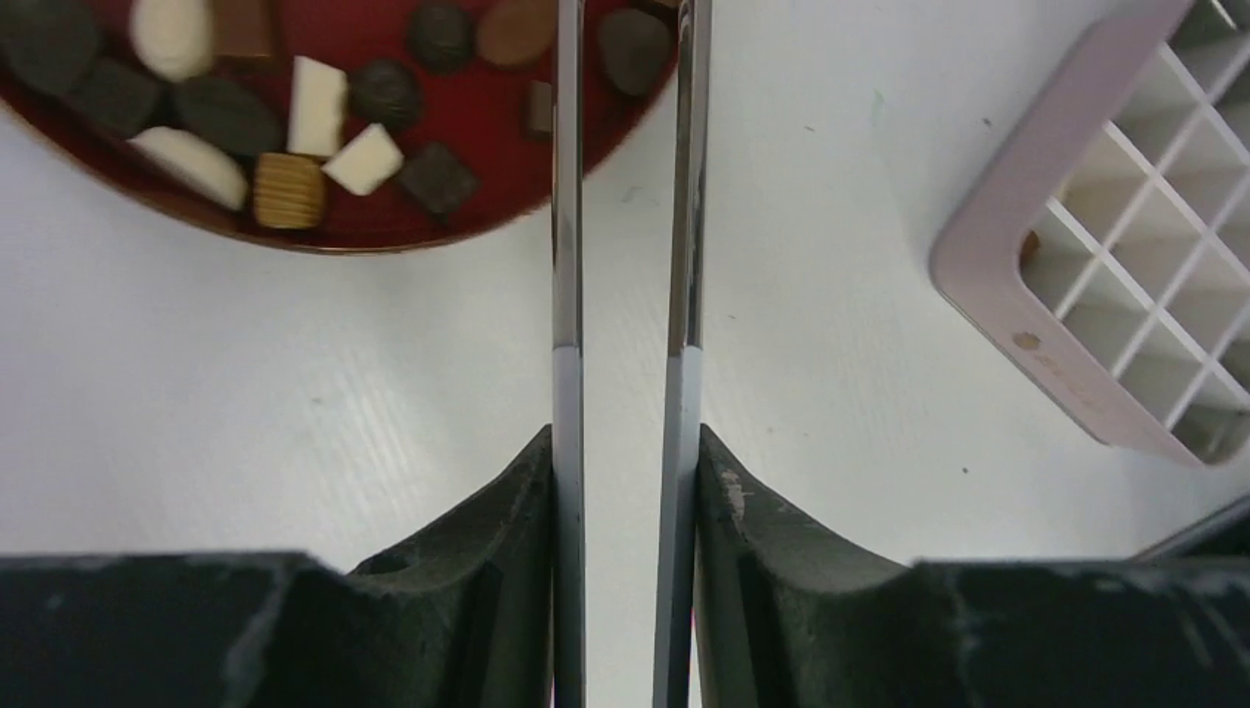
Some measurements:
the chocolate near (383,89) - width (millimeters)	27
direct distance the chocolate near (383,89)–the red plate near (345,33) (millimeters)	34
viewer distance to the chocolate near (383,89) (millimeters)	251
distance camera to the red plate (millimeters)	260
